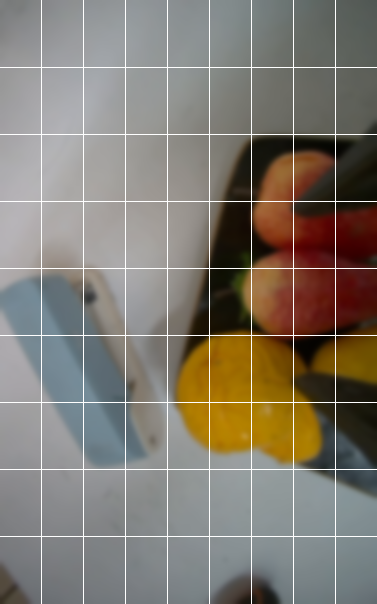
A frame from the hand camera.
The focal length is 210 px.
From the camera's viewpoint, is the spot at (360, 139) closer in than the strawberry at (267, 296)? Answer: yes
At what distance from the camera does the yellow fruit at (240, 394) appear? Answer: That's 10.1 cm.
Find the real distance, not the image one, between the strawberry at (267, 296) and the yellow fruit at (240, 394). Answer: approx 4.8 cm
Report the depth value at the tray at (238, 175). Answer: The tray at (238, 175) sits about 14.1 cm away.
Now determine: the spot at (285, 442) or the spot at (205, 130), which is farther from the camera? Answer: I'd go with the spot at (205, 130).
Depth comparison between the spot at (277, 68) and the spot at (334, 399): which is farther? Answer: The spot at (277, 68) is the more distant one.
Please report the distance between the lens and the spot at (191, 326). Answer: The camera is 15.4 cm from the spot at (191, 326).
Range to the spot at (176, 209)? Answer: 17.4 cm or so.
